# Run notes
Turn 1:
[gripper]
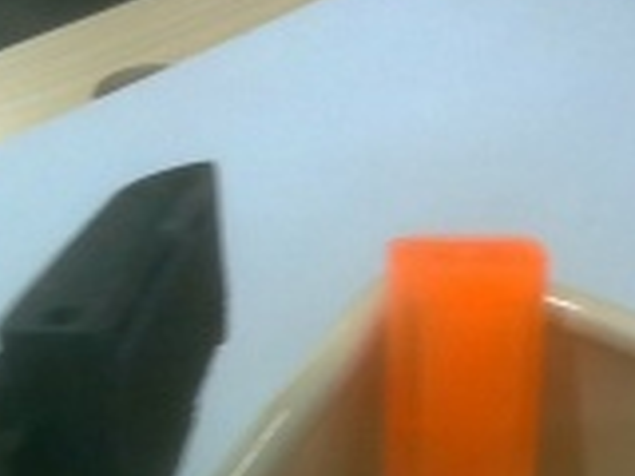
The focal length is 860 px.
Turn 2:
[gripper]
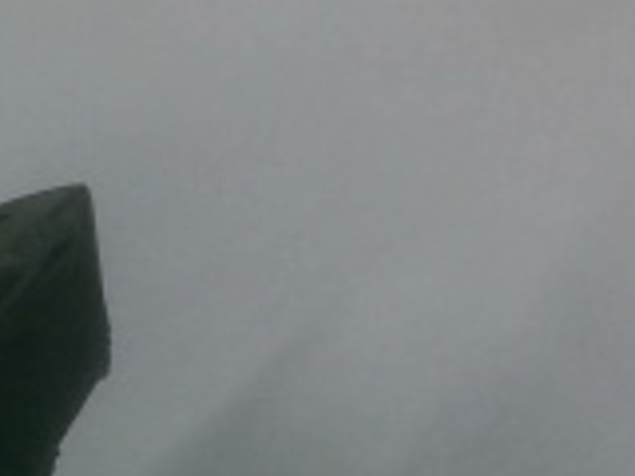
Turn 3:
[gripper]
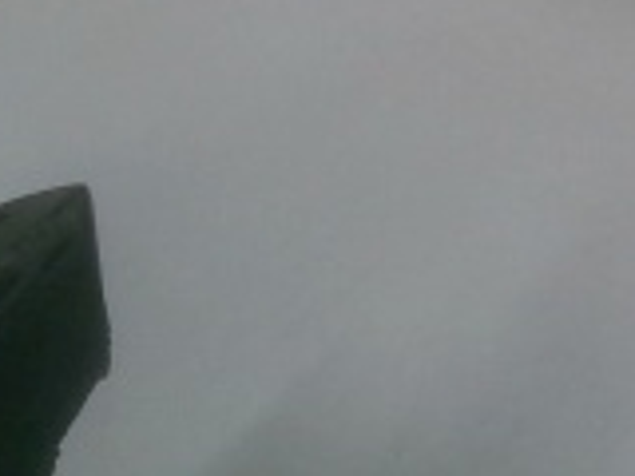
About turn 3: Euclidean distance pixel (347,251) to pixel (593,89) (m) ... 0.07
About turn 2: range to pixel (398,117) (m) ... 0.16
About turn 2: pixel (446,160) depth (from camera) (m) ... 0.16
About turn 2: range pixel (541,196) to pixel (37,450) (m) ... 0.10
